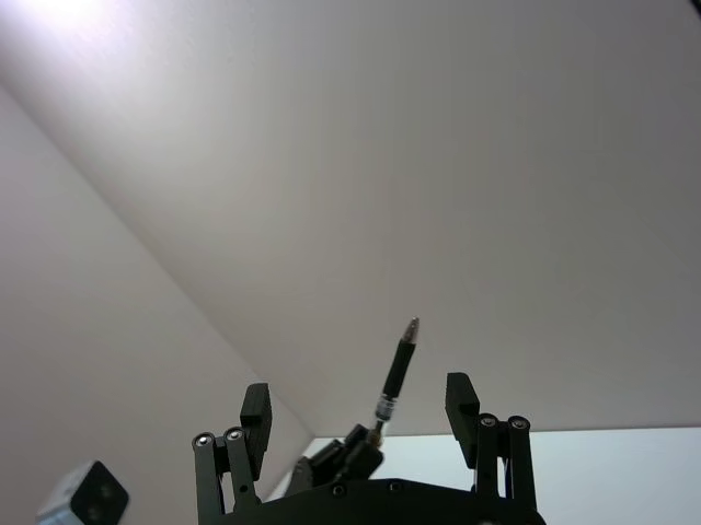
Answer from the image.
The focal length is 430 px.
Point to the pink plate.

Not visible.

Find a held pen and give the pixel.

(397, 372)

